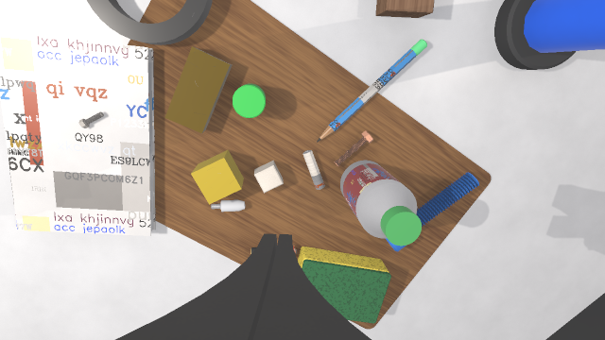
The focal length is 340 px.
From where this photo was taken, how far away is the battery at column 314, row 169 (mm)? Digits only. Answer: 369
How far does the cube at column 217, row 177 lie from the point of view of this shot (mm)? Digits only. Answer: 335
What is the Euclidean distance between the cube at column 217, row 177 and the cylinder at column 249, row 100 (mm)? Digits only. Answer: 81
How far does the bolt at column 354, row 147 lie from the point of view of this shot (mm)? Digits only. Answer: 368
The plug at column 230, row 205: less than 800 millimetres from camera? Answer: yes
Using depth, how far is the bottle at column 381, row 203 from the bolt at column 354, row 147 (mm)? Digits only. Answer: 93
